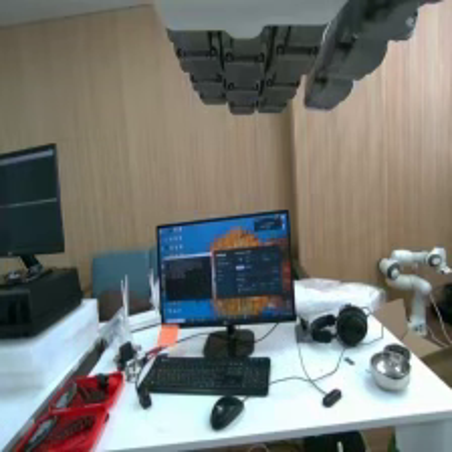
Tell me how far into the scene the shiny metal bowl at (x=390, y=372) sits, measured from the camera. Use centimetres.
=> About 80.8 centimetres
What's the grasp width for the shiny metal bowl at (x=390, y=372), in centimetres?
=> About 10.7 centimetres
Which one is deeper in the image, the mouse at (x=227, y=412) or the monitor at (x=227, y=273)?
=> The monitor
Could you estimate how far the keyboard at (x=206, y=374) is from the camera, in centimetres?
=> About 95.7 centimetres
